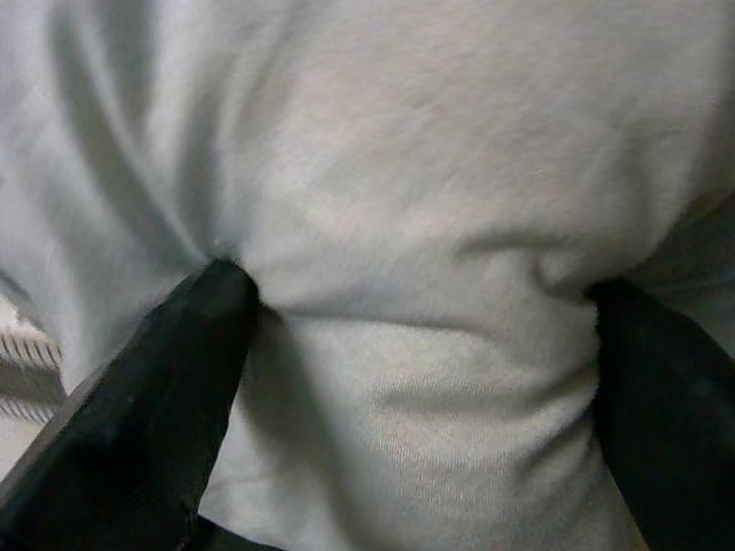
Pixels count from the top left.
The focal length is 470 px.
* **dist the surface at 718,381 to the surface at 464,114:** 5 cm
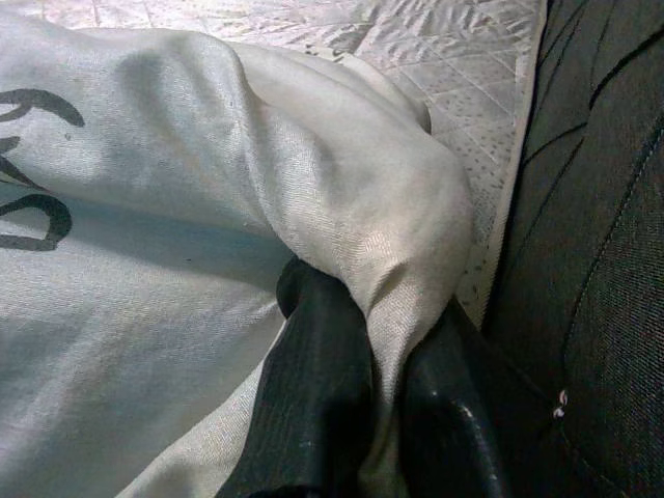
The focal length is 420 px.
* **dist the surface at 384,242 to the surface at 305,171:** 2 cm
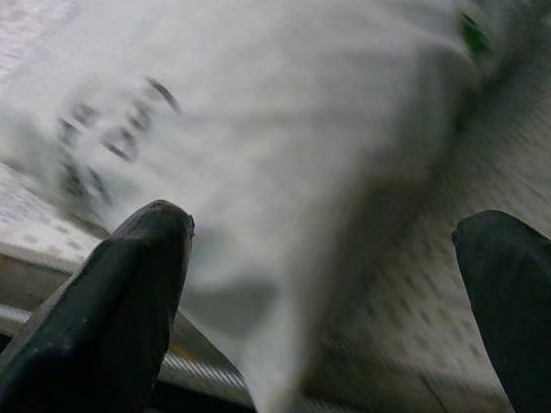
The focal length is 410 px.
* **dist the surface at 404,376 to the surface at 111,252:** 30 cm
